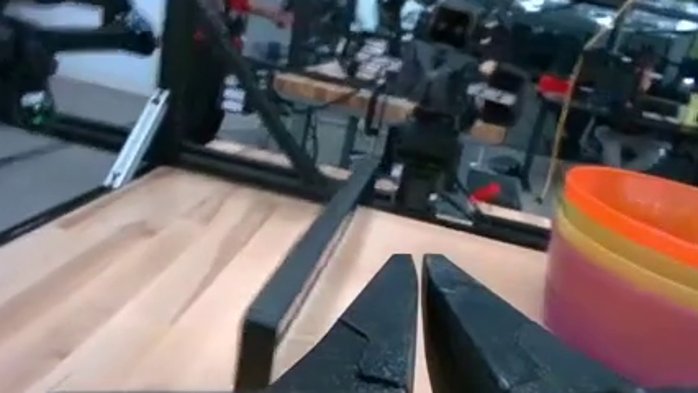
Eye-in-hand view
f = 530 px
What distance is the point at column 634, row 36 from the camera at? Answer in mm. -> 3762 millimeters
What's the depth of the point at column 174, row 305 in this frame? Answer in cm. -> 47.5 centimeters
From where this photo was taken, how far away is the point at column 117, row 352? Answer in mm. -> 406 millimeters
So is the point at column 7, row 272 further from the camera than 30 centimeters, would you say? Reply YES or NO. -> YES
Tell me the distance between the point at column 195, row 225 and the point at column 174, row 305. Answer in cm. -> 17.9 centimeters
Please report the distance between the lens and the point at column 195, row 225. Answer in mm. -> 641 millimeters
